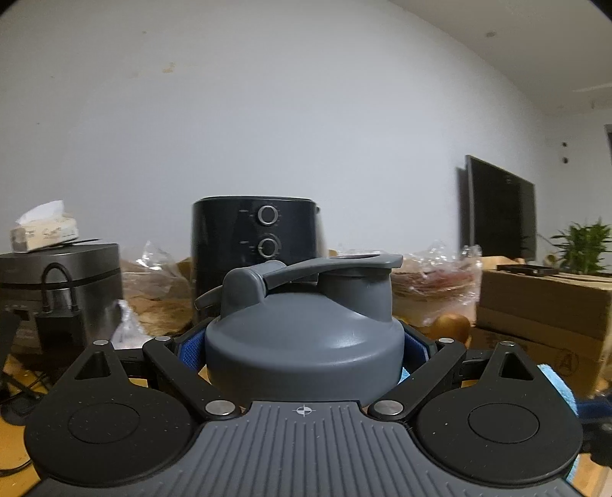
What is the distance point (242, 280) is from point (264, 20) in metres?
1.29

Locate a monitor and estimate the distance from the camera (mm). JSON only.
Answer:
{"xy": [497, 214], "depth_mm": 1359}

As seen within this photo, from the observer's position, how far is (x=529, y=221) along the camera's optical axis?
153.9cm

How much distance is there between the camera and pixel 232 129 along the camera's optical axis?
89.9 cm

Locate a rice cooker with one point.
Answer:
(57, 283)

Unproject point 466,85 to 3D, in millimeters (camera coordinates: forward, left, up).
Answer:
(1365, -1051, 1117)

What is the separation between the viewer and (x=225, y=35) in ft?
2.76

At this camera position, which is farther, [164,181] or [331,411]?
[164,181]

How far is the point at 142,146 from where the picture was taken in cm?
78.6

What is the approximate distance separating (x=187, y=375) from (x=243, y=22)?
4.250 feet

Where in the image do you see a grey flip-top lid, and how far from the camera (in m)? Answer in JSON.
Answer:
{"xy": [306, 325], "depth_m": 0.097}

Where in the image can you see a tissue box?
(42, 229)

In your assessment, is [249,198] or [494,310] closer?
[494,310]

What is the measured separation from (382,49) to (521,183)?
1.26m

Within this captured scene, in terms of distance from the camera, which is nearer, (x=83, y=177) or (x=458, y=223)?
(x=83, y=177)

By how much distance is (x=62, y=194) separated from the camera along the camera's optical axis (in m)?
0.68

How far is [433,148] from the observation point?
1.26 metres

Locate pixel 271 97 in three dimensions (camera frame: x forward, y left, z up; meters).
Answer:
(0.940, 0.119, 0.598)

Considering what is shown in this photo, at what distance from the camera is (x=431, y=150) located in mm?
1251

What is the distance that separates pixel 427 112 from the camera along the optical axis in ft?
4.04

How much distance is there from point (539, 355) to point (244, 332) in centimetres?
39.7
